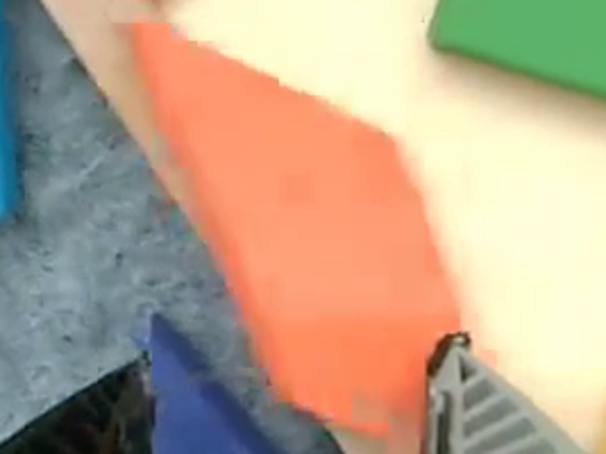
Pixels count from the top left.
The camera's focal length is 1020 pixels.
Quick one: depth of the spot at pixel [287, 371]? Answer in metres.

0.118

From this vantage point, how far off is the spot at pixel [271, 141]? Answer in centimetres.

12.0

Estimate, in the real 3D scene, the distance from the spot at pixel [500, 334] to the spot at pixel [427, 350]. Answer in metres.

0.015

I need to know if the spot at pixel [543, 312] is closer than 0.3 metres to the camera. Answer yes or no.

yes

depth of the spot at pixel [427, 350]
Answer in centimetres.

12.9

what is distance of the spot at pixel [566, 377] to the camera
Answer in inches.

5.6

